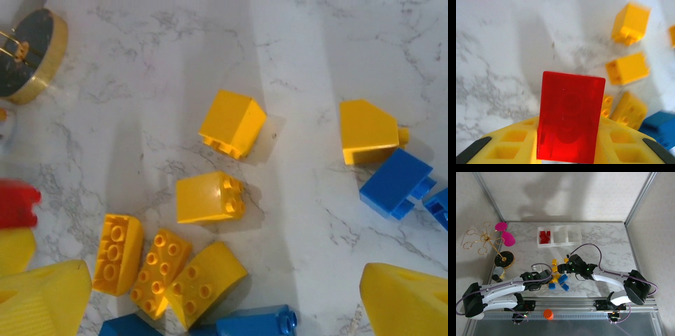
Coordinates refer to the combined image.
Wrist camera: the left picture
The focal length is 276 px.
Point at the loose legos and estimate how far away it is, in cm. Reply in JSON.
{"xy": [210, 199], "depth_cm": 19.1}
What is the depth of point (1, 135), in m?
0.393
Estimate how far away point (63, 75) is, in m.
0.382
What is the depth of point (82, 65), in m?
0.368
